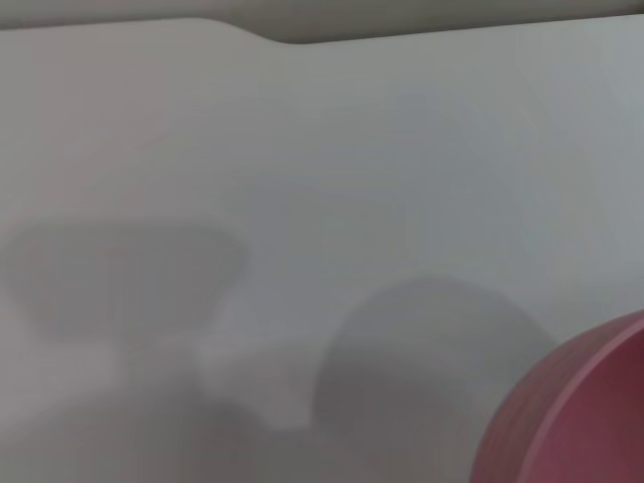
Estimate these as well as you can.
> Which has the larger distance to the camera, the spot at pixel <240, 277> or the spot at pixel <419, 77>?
The spot at pixel <419, 77>.
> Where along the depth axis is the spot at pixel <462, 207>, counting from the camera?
13.7 inches.
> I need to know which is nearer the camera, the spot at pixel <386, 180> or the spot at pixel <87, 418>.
The spot at pixel <87, 418>.
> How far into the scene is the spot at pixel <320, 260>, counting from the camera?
12.3 inches.
